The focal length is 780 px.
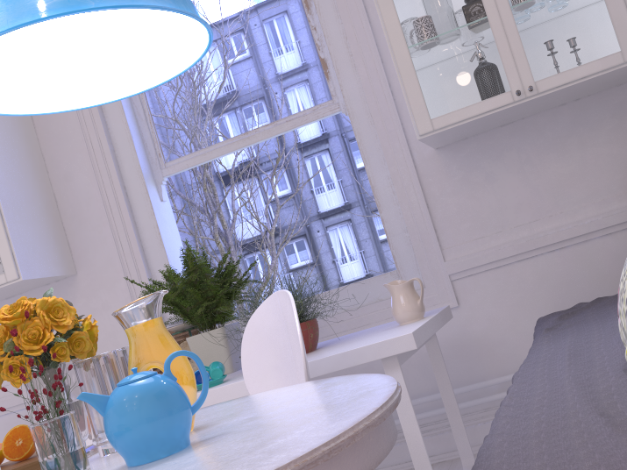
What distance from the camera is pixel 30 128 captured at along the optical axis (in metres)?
3.77

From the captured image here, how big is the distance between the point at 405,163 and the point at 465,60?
1.94 ft

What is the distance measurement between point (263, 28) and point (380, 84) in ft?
2.23

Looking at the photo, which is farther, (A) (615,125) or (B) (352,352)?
(A) (615,125)

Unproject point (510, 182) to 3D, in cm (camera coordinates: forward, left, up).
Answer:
(311, -80, 21)

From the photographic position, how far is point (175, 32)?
186 centimetres

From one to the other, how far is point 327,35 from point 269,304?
1.64 m

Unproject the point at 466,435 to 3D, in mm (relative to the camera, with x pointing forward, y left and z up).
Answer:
(2860, -571, -746)

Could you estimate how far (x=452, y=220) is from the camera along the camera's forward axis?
319cm

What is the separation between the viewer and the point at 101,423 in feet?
4.85

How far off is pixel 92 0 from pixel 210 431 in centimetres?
81

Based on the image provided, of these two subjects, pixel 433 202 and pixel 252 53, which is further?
pixel 252 53

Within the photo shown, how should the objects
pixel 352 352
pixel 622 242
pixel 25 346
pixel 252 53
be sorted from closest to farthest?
1. pixel 25 346
2. pixel 352 352
3. pixel 622 242
4. pixel 252 53

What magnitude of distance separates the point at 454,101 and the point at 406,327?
86 cm

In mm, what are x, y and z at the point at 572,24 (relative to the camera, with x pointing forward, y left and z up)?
(2653, -891, 726)

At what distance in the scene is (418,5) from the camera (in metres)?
2.82

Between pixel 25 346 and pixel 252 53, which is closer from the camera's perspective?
pixel 25 346

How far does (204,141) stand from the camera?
3691 millimetres

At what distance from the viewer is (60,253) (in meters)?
3.68

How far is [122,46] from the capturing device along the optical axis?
6.35 feet

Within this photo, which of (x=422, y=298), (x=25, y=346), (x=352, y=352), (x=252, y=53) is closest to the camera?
(x=25, y=346)

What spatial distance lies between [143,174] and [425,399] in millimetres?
1655

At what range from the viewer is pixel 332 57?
133 inches
